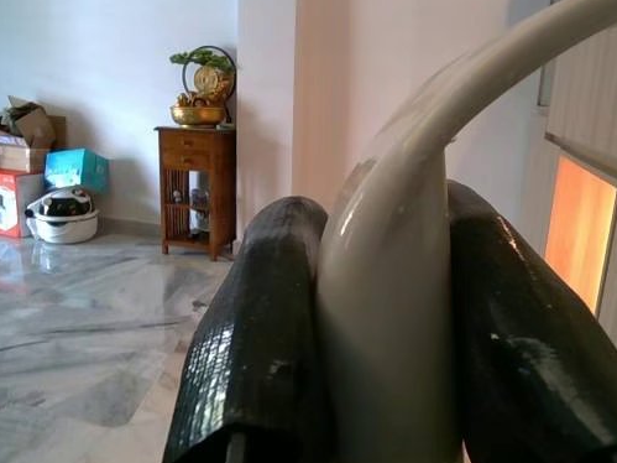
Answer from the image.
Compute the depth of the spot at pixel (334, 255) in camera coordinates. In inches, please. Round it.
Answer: 3 in from the camera.
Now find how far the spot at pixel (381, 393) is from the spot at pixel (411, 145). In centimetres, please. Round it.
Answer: roughly 3 cm
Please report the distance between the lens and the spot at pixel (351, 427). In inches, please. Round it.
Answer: I'd estimate 3 in.
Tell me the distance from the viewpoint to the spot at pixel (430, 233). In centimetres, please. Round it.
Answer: I'd say 7 cm.
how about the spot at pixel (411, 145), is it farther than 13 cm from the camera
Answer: No.
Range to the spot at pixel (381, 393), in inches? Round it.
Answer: I'd say 3 in.
